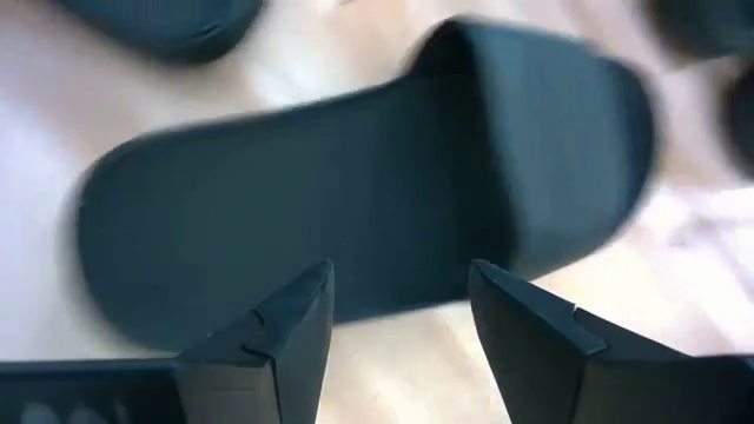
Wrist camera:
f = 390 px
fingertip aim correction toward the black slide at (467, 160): Right: 2.8 centimetres and up: 1.9 centimetres
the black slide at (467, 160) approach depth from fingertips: 6.7 centimetres
